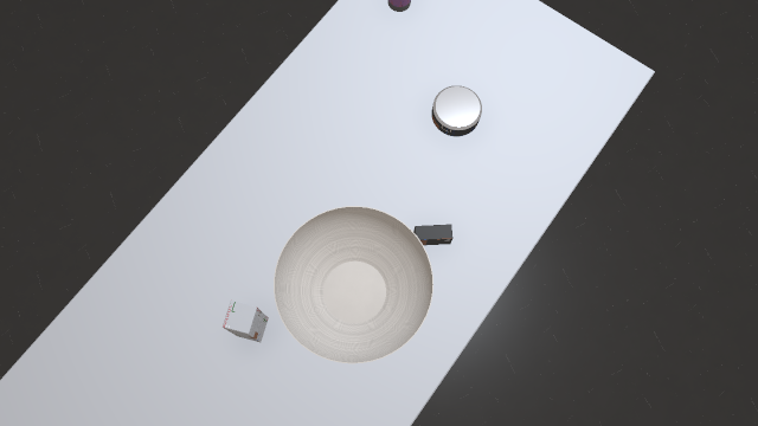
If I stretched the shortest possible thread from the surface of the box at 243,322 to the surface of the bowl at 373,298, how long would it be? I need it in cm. 2.4 cm
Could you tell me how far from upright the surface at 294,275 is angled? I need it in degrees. 43°
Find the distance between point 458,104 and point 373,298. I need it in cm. 36.3 cm
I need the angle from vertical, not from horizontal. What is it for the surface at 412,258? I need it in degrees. 38°
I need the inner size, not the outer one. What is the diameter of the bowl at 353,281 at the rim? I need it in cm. 23.7 cm
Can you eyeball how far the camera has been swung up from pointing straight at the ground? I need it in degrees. 17°
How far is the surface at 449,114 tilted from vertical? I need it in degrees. 90°
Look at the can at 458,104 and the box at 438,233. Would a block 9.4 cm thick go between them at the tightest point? yep
